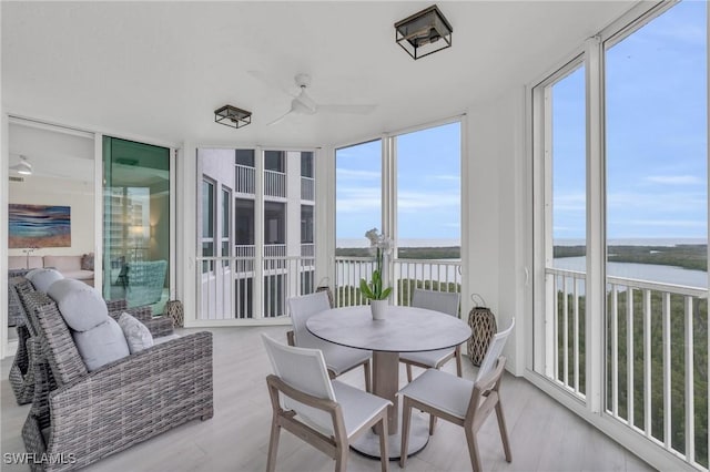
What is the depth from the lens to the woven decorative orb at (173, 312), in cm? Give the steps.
Edges: (175, 299), (175, 328)
True size across the view: about 38.8 cm
Apparent size = 328 - 299 = 29 px
Focal length: about 330 px
Distance from the camera = focal length * true size / apparent size = 330 * 38.8 / 29 = 441.5 cm
